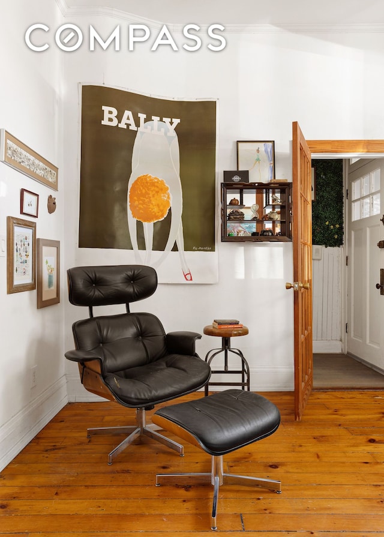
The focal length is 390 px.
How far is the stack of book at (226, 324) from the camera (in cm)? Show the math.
Opposite edges: (212, 324), (242, 324)
Actual size: about 23.4 cm
Size in the image = 242 - 212 = 30 px
Distance from the camera = focal length * actual size / size in the image = 390 * 23.4 / 30 = 304.2 cm
